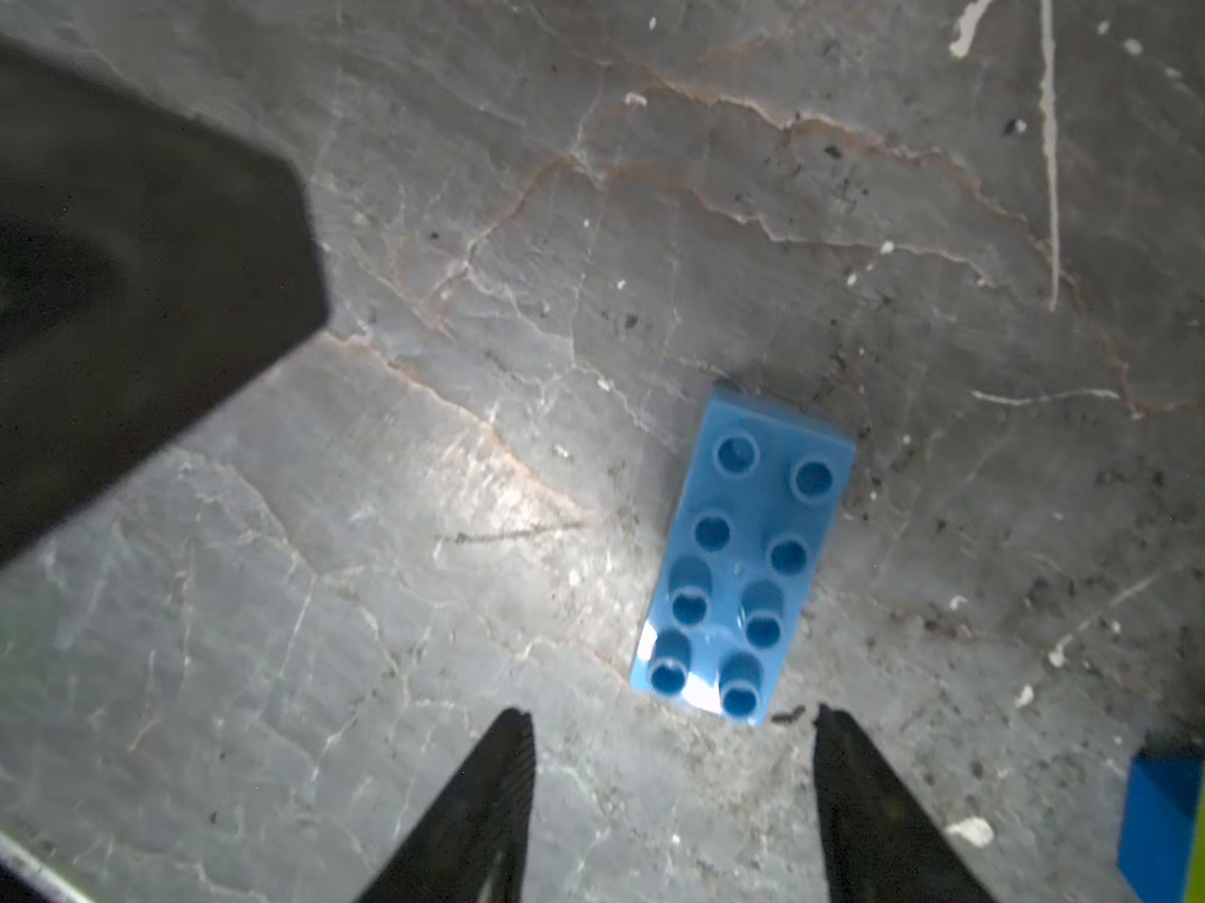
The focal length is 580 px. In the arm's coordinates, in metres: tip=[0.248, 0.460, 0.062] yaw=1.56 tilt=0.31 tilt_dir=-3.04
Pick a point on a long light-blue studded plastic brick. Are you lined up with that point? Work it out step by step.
Long light-blue studded plastic brick: pixel (743, 567)
Spot straight below the gripper: (690, 644)
Error right in the picture ≈ 0.011 m
Error up in the picture ≈ 0.015 m
Picture right, in the arm's axes = (cos(yaw), sin(yaw)) = (cos(1.56), sin(1.56)) = (0.011, 1.000)
Picture up, in the arm's axes = (-sin(yaw), cos(yaw)) = (-1.000, 0.011)
Move = error right * picture right + error up * picture up = 0.011 * (0.011, 1.000) + 0.015 * (-1.000, 0.011) = (-0.015, 0.011) m
Goal = tip + move = (0.248, 0.460) + (-0.015, 0.011) = (0.233, 0.471) m
Distance to move = sqrt((-0.015)^2 + 0.011^2) = 0.019 m
Lined up (within 0.02 m)? 0.019 < 0.02, so yes
